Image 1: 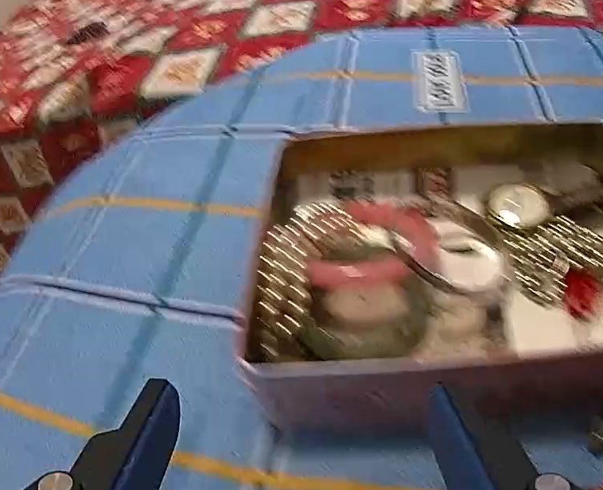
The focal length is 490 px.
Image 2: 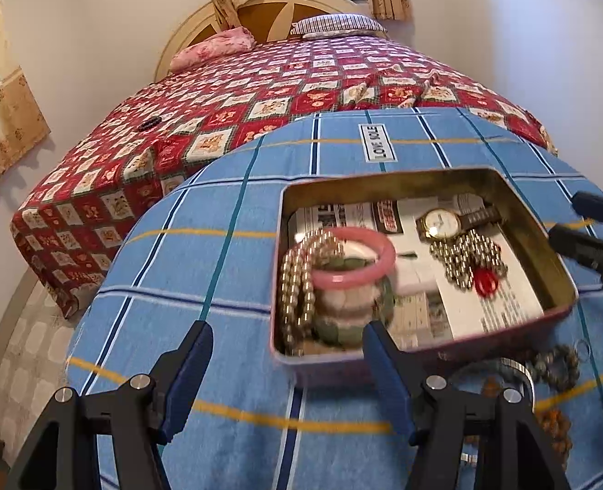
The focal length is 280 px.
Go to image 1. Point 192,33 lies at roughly 57 cm from the camera.
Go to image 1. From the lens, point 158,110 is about 52 cm away.
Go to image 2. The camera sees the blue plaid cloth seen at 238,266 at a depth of 23 cm.
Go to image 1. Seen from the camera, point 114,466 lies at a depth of 8 cm.
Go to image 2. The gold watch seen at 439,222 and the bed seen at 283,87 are 52 cm apart.
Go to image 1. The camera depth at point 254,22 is 55 cm.
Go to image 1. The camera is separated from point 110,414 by 20 cm.
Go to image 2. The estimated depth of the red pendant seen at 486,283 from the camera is 17 cm.
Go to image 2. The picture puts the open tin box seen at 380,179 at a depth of 22 cm.
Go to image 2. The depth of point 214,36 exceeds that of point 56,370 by 77 cm.
